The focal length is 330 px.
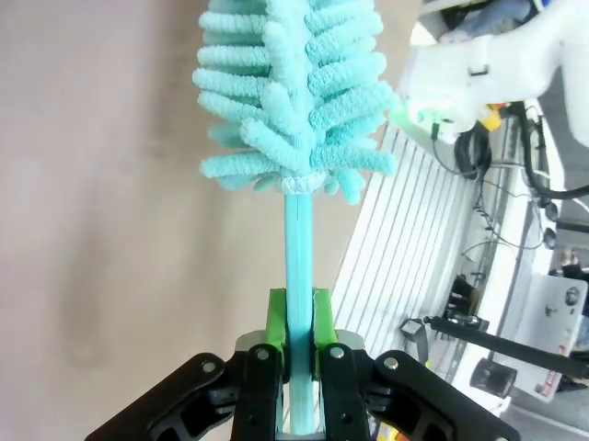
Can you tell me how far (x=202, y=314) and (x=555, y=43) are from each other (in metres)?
0.55

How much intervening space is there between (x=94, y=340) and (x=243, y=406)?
185 mm

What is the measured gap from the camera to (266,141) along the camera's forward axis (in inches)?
3.73

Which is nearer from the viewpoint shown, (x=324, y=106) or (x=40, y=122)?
(x=324, y=106)

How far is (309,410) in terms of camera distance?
125 mm

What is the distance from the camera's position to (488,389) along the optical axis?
642 mm

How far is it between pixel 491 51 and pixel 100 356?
59.0 centimetres

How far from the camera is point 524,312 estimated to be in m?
0.79

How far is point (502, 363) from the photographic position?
748 millimetres

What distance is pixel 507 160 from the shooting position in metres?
0.69

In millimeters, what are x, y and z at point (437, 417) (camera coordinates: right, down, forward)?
(40, 54, 77)

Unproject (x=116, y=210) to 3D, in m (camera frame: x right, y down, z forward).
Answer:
(-0.122, -0.010, 0.205)

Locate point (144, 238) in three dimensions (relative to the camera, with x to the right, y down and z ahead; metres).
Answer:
(-0.106, 0.009, 0.219)

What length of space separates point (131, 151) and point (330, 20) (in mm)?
164

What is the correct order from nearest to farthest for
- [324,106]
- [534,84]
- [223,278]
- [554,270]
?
[324,106]
[223,278]
[534,84]
[554,270]

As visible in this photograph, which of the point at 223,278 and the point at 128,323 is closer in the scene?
the point at 128,323

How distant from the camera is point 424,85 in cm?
49.2

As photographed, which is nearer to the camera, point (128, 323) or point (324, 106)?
point (324, 106)

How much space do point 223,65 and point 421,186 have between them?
1.887 feet

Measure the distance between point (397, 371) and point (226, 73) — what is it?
0.363 feet

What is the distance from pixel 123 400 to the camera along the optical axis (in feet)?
0.72

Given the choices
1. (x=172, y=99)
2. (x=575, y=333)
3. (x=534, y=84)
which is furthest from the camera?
(x=575, y=333)

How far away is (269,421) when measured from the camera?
0.08 meters
